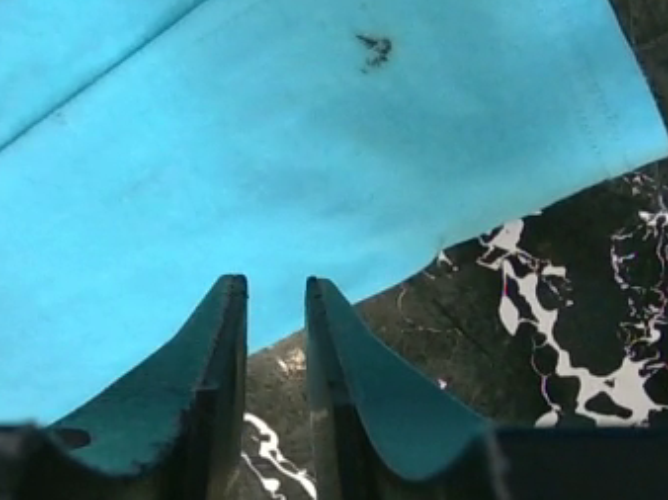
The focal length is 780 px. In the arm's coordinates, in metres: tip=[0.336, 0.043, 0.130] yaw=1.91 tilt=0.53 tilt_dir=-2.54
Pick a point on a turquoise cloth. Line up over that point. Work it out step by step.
Turquoise cloth: at (338, 54)
Spot straight below the gripper: (331, 131)
Error right in the picture ≈ 0.002 m
Error up in the picture ≈ 0.026 m
Picture right, in the arm's axes = (cos(yaw), sin(yaw)) = (cos(1.91), sin(1.91)) = (-0.333, 0.943)
Picture up, in the arm's axes = (-sin(yaw), cos(yaw)) = (-0.943, -0.333)
Move = error right × picture right + error up × picture up = 0.002 × (-0.333, 0.943) + 0.026 × (-0.943, -0.333) = (-0.025, -0.007) m
Goal = tip + move = (0.336, 0.043) + (-0.025, -0.007) = (0.311, 0.036) m
Length of the move = √((-0.025)² + (-0.007)²) = 0.026 m
Lined up already (within 0.02 m)? 0.026 ≥ 0.02, so no
